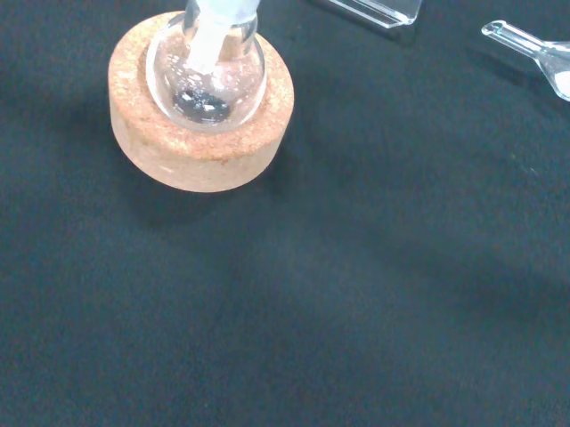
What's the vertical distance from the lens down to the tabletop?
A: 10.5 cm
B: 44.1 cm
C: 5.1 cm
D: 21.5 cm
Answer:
D: 21.5 cm
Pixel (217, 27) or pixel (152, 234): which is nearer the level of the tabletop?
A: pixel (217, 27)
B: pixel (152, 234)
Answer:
B: pixel (152, 234)
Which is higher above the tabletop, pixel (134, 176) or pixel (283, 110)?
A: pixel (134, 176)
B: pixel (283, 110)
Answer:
B: pixel (283, 110)
